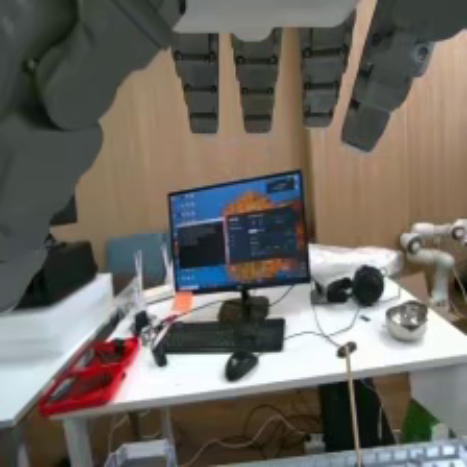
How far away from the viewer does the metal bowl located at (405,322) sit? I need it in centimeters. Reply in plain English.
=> The camera is separated from the metal bowl located at (405,322) by 83.1 cm.
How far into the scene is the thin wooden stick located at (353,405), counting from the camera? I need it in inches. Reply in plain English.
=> Along the camera's viewing axis, the thin wooden stick located at (353,405) is 15.4 in out.
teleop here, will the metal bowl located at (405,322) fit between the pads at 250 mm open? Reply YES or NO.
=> YES.
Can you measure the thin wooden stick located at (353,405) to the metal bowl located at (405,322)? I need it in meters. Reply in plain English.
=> The distance separating the thin wooden stick located at (353,405) and the metal bowl located at (405,322) is roughly 0.551 m.
